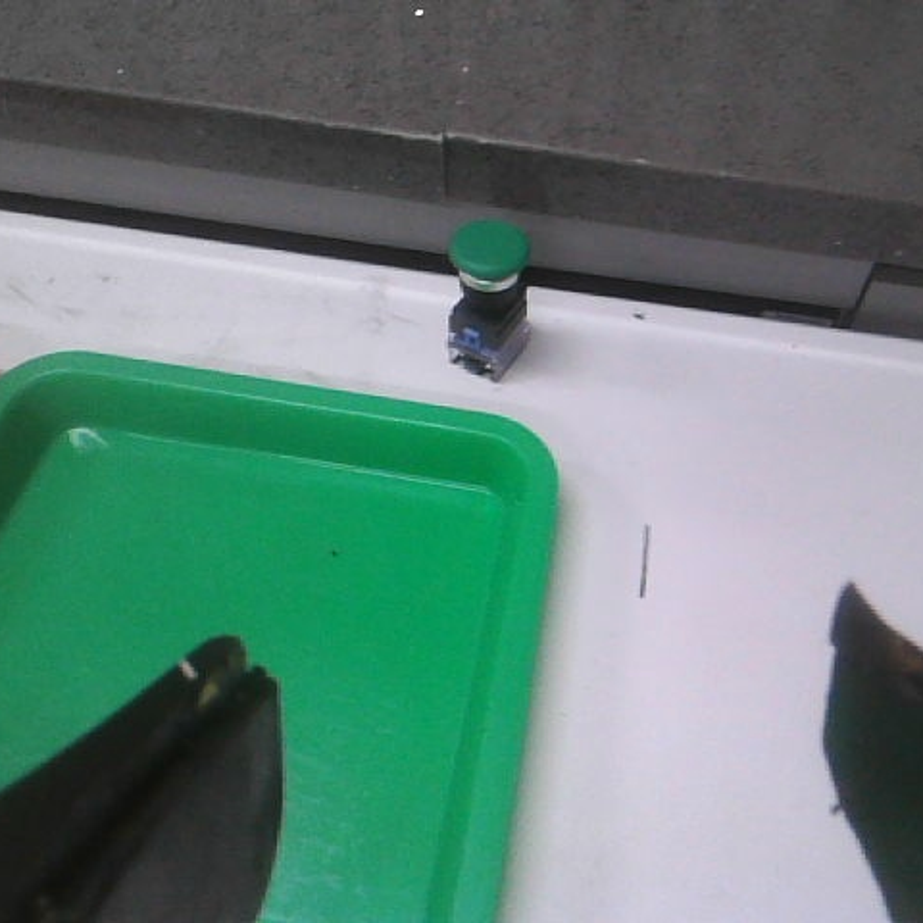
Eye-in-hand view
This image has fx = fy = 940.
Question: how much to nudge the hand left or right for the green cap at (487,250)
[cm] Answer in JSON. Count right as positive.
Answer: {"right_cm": -2.4}

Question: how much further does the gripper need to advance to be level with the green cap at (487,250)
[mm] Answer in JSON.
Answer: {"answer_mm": 346}

